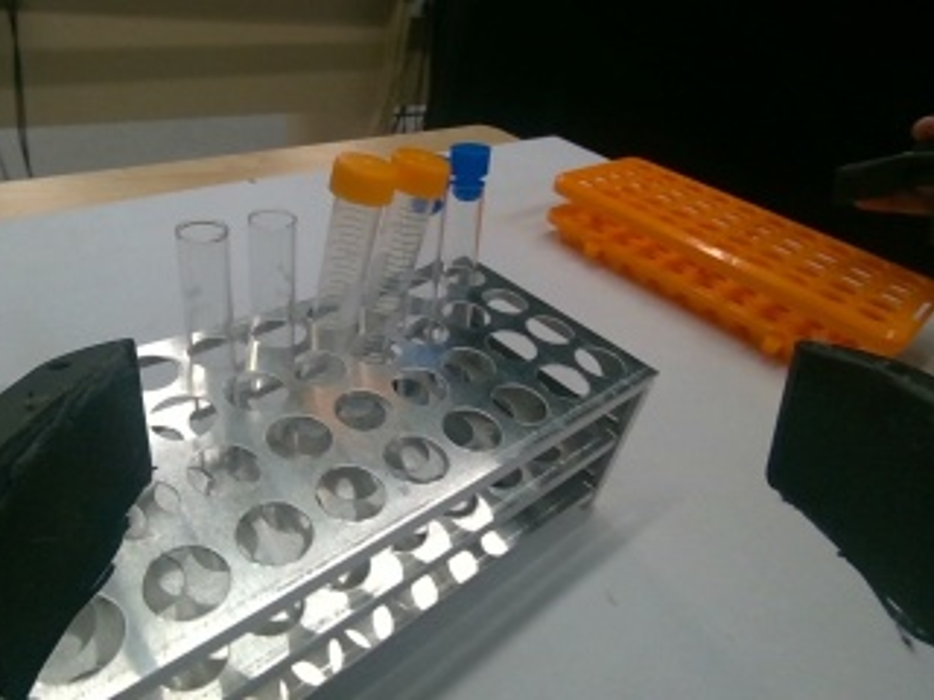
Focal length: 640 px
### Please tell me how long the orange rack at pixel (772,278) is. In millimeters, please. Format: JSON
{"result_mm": 233}

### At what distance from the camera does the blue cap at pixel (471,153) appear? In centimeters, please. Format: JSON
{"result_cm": 24.6}

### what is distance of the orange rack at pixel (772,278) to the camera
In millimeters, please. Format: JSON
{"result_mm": 387}

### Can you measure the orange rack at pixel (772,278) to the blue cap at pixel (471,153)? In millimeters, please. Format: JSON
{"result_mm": 249}

